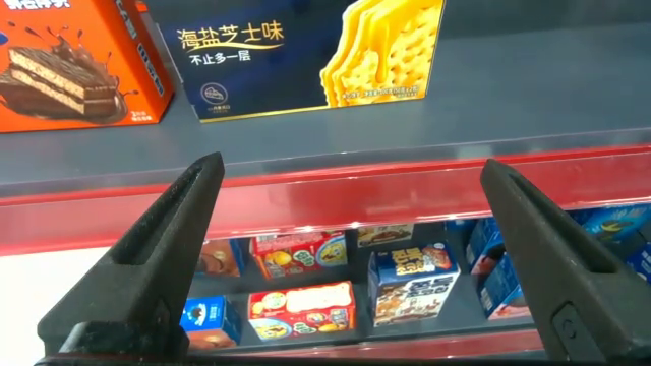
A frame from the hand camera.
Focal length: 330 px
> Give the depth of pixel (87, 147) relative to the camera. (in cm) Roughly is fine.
Looks like 21 centimeters.
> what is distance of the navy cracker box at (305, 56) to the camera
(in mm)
It's about 195 millimeters away.
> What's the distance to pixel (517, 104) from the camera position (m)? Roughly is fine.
Close to 0.22 meters.
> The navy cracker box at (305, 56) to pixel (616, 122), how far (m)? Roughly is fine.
About 0.19 meters, straight-line.
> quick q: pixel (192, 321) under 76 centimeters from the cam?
yes
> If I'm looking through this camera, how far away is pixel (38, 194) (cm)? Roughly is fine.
About 20 centimeters.
